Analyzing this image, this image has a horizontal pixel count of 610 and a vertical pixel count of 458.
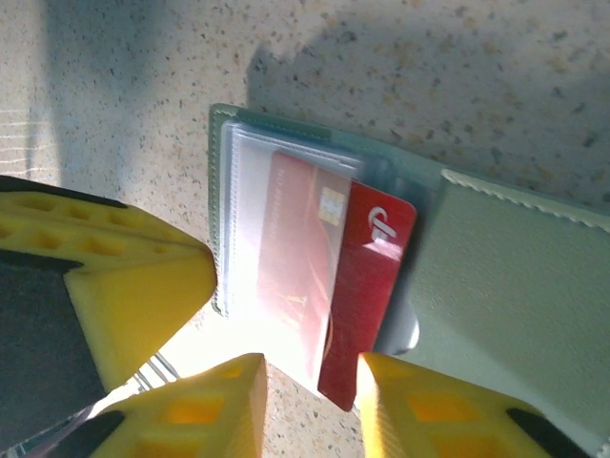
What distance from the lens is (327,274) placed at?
0.413 feet

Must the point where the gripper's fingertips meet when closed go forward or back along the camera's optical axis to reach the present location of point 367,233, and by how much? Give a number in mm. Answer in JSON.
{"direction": "forward", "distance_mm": 18}

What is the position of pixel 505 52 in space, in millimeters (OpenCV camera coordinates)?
(47, -43, 88)

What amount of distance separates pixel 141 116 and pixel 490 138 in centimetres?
18.5

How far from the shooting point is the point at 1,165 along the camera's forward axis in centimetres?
47.7

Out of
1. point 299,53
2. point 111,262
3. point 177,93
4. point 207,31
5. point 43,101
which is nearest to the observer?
point 111,262

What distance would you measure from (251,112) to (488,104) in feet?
0.29

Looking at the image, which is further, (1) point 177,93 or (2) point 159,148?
(2) point 159,148

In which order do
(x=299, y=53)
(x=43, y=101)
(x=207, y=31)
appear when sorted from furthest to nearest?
(x=43, y=101) → (x=207, y=31) → (x=299, y=53)

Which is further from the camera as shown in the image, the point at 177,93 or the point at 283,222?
the point at 177,93

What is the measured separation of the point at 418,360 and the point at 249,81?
0.12m

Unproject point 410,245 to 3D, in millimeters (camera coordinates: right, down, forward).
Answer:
(31, 4, 111)

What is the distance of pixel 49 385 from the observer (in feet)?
0.28

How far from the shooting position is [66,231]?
95 millimetres

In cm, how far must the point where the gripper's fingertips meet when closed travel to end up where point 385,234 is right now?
4.3

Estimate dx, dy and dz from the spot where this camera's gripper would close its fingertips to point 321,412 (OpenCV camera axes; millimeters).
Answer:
(6, 47, 76)

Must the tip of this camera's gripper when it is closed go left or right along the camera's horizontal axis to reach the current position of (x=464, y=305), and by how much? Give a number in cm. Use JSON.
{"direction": "right", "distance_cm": 4.3}

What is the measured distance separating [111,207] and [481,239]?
111 millimetres

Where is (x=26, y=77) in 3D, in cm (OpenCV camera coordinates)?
(-24.7, -13.7, 32.5)

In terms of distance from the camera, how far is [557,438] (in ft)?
0.18

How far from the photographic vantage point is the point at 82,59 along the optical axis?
240mm

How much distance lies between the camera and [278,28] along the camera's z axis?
0.13 meters

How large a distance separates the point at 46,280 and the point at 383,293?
0.282 ft

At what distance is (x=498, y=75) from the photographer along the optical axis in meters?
0.09

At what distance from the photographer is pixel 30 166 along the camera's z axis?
38.7 centimetres

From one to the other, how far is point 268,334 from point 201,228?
71mm

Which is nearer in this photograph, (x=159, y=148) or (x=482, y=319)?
(x=482, y=319)
